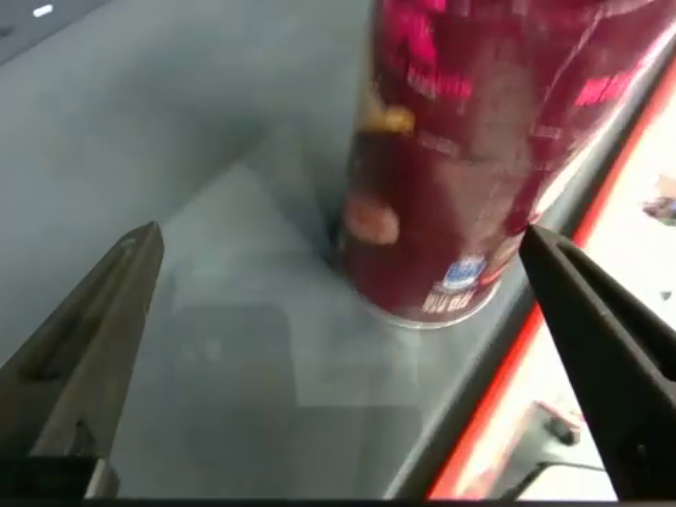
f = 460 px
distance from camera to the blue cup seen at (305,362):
Blue cup not visible.
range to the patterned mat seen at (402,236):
Not found.
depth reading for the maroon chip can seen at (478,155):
10.9cm.
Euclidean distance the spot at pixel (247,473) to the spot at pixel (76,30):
25.8cm.
